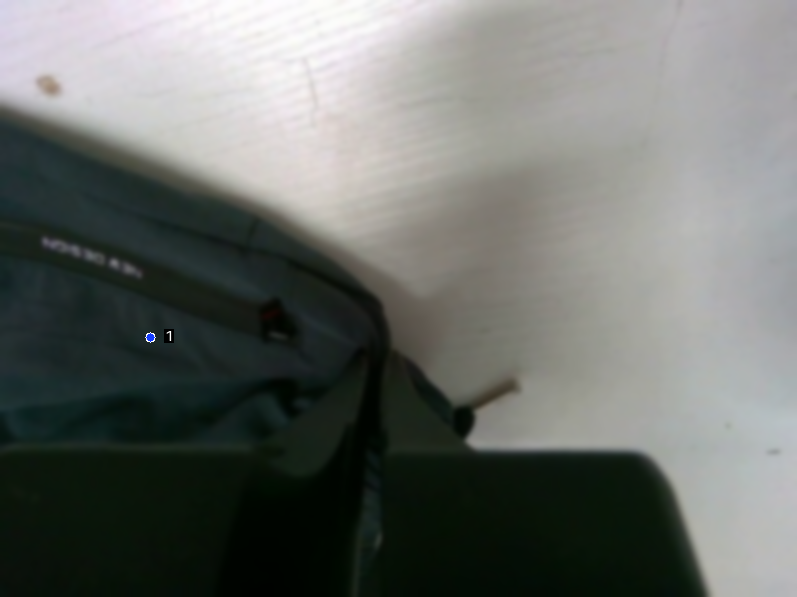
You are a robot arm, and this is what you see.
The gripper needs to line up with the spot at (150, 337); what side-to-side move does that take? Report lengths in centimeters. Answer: Looks like 7.5cm to the left.
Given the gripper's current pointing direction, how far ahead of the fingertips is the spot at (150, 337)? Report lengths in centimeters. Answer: The spot at (150, 337) is 0.9cm ahead.
